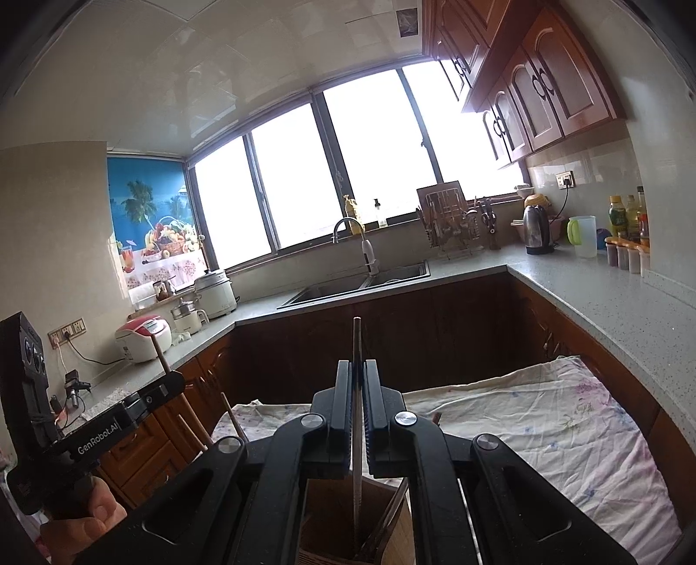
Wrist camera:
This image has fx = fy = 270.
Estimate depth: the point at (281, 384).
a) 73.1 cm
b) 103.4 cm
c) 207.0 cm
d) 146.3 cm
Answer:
d) 146.3 cm
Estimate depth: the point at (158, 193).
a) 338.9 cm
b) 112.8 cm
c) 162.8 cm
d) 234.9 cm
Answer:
c) 162.8 cm
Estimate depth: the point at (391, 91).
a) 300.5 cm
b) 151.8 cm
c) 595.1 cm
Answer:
b) 151.8 cm
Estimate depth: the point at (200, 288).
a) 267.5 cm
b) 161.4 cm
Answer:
b) 161.4 cm
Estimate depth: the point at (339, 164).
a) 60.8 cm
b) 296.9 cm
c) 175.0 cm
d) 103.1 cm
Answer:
c) 175.0 cm
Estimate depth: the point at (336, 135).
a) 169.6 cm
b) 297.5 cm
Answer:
a) 169.6 cm
